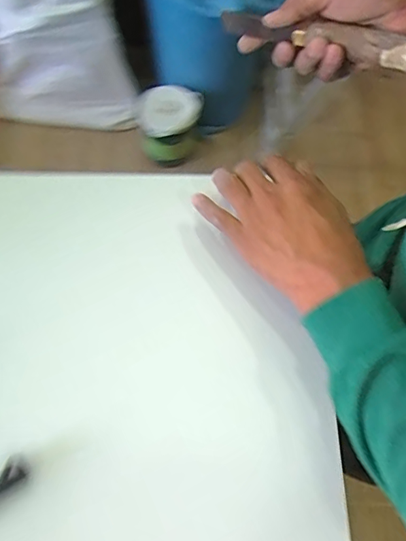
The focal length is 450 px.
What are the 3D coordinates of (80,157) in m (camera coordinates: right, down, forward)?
(-0.453, -0.415, 1.623)

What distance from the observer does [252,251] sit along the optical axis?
38.9cm

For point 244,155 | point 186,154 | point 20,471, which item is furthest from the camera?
point 244,155

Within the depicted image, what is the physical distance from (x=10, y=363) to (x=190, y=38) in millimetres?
1083

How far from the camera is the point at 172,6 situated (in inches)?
45.39

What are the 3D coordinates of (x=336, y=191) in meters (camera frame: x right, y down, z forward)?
(0.502, -0.297, 1.689)

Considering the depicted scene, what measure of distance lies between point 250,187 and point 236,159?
1.403 metres

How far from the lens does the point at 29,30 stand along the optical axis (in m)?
1.225

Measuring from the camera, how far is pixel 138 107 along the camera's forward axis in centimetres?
150.5

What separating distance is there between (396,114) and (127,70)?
99.6 centimetres

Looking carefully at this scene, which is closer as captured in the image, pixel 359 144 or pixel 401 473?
pixel 401 473

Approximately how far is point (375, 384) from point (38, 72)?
1.412 metres

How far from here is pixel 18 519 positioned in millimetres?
423

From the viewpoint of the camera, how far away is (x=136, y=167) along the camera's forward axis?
1728 mm

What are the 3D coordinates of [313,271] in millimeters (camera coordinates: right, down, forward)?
(85, 0, 349)

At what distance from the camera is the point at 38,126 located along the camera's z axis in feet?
4.999

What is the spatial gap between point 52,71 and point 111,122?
28.3 centimetres

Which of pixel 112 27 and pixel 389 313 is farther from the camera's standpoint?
pixel 112 27

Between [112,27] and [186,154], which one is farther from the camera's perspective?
[186,154]

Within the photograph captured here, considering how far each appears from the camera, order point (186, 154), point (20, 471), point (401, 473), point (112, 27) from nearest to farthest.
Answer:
point (401, 473) < point (20, 471) < point (112, 27) < point (186, 154)

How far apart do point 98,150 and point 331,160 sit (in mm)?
872

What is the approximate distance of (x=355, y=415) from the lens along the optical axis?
0.321 meters

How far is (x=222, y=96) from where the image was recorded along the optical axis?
4.856 feet
